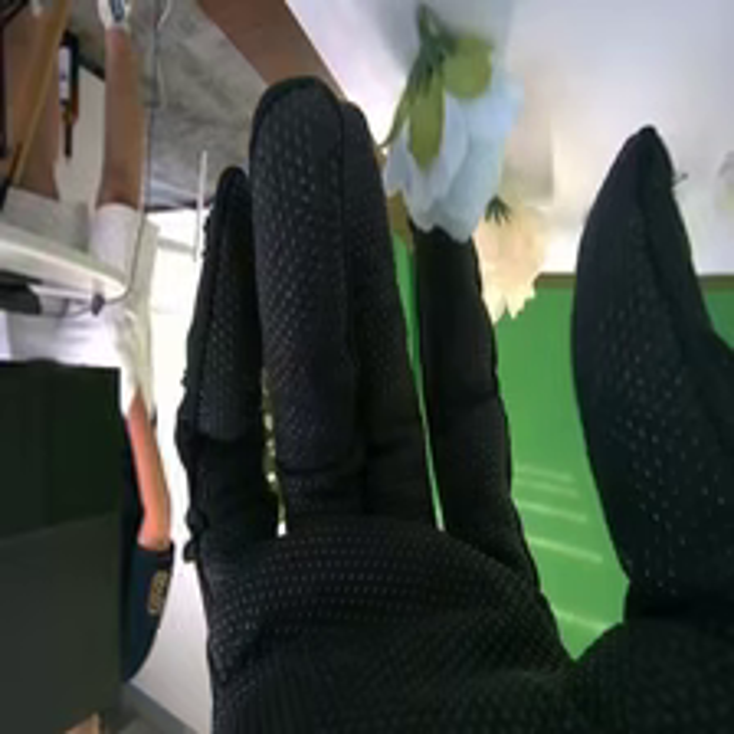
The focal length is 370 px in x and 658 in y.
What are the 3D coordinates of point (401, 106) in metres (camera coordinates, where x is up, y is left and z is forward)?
(0.050, -0.011, 0.128)

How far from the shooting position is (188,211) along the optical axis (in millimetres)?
2967

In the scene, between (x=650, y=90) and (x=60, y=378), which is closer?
(x=650, y=90)

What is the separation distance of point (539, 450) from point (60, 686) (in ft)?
3.598

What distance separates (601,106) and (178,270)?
2.739 meters

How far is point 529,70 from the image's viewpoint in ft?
0.451

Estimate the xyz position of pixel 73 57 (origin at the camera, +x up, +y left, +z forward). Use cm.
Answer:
(77.6, 133.2, 164.6)

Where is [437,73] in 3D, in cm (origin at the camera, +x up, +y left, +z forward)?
(5.2, -2.1, 11.7)

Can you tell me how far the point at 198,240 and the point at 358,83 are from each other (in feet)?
9.128

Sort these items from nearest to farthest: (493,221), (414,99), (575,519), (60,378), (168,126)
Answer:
(414,99) < (493,221) < (60,378) < (575,519) < (168,126)

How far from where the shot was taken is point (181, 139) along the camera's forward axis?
217.3cm

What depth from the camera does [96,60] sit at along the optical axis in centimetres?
172.2

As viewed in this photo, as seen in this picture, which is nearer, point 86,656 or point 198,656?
point 86,656

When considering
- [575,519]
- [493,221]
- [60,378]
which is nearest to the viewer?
[493,221]

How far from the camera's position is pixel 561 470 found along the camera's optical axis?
3.373 ft

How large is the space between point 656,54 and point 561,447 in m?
1.018

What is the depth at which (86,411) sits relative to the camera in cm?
63.6

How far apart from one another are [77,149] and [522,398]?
2.045 meters

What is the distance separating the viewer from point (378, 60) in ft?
0.475

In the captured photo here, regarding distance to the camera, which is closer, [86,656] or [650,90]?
[650,90]

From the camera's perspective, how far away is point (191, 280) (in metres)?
2.495

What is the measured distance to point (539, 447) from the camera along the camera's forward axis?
1052 millimetres

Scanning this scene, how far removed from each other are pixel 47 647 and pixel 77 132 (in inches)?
66.30
